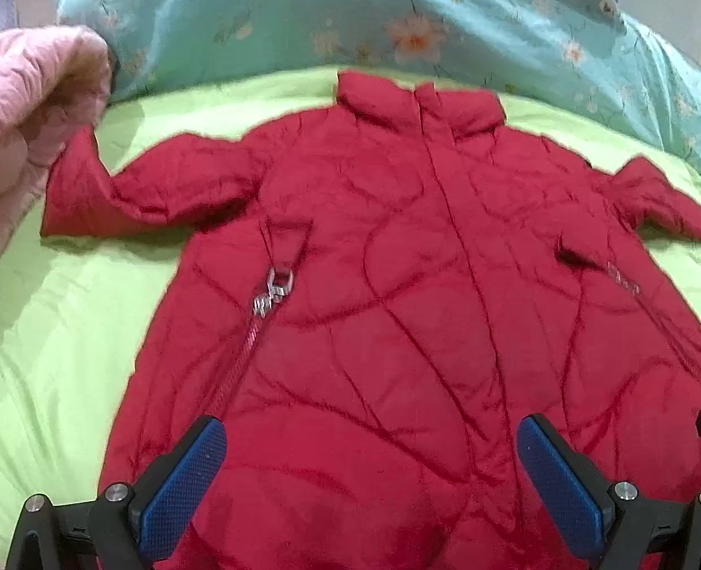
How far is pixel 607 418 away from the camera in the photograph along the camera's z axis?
171 millimetres

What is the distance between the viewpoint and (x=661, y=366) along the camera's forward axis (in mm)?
183

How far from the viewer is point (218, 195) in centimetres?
29.7

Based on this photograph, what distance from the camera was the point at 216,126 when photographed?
0.46 m

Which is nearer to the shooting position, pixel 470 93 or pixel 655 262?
pixel 655 262

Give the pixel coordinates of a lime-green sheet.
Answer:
[51,342]

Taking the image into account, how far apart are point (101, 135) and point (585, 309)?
0.74m

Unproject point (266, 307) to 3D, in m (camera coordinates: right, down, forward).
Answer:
(-0.058, 0.015, 0.235)

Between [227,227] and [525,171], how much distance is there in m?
0.35

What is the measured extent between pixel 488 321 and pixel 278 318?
0.15 m

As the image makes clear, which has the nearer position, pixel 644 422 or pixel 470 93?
pixel 644 422

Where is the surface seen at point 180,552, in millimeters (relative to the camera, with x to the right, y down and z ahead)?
(-88, 129, 118)

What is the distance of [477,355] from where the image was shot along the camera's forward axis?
0.703 ft

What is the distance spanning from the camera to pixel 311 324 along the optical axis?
0.23 metres

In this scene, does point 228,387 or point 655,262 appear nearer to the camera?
point 228,387

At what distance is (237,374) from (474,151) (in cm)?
40.1

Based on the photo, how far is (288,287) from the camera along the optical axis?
0.25 meters

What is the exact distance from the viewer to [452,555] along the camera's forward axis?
0.441ft
